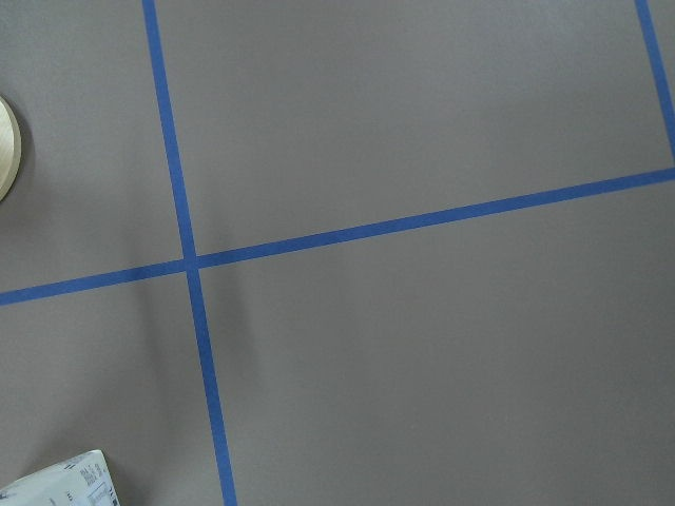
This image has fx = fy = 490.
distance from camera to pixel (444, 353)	38.2 centimetres
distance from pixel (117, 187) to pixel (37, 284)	9.9 centimetres
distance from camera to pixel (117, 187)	39.2 centimetres
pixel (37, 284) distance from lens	38.7 centimetres
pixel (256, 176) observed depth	39.2 centimetres
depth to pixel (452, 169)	39.2 centimetres
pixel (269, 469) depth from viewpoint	37.6 centimetres
